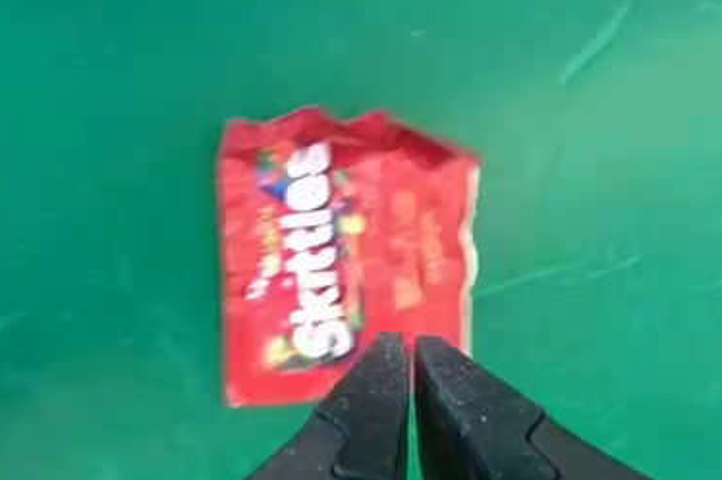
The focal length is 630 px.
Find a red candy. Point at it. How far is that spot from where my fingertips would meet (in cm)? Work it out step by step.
Where the fingertips would meet: pixel (412, 361), depth ~ 11.0 cm
Red candy: pixel (346, 195), depth ~ 17.0 cm
Ahead = object depth - fingertip depth = 17.0 - 11.0 = 6.0 cm
Right of the fingertips ~ -1.2 cm
Down from the fingertips ~ -3.5 cm
Distance = sqrt(ahead**2 + right**2 + down**2) = sqrt(6.0**2 + (-1.2)**2 + (-3.5)**2) = 7.0 cm
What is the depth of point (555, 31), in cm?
18.5
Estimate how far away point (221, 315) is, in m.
0.172
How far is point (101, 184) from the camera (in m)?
0.163
